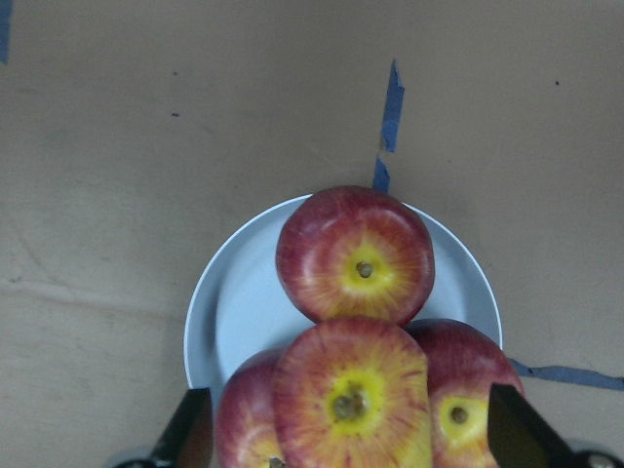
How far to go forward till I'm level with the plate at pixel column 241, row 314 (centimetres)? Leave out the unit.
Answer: 11.3
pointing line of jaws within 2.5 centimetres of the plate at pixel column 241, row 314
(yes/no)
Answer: no
